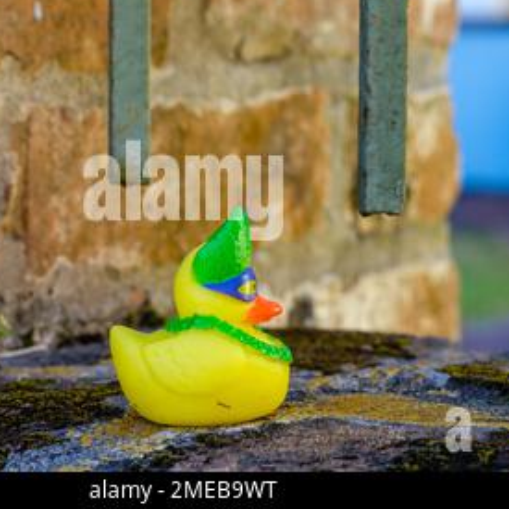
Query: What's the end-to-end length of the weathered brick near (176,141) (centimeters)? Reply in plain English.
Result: In the real world, the longest dimension of the weathered brick near (176,141) is about 10.5 centimeters.
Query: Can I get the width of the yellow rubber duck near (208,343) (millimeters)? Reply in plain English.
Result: In reality, the yellow rubber duck near (208,343) is 47 millimeters wide.
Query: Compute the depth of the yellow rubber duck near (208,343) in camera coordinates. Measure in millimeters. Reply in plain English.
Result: The depth of the yellow rubber duck near (208,343) is 528 millimeters.
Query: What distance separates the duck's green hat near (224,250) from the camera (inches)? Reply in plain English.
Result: The duck's green hat near (224,250) appears at a camera distance of 21.1 inches.
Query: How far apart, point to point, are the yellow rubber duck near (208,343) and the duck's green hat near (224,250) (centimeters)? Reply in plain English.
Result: As the crow flies, the yellow rubber duck near (208,343) to the duck's green hat near (224,250) is 2.6 centimeters.
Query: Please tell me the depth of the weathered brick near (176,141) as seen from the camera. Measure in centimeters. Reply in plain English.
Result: In this image, the depth of the weathered brick near (176,141) is roughly 69.1 centimeters.
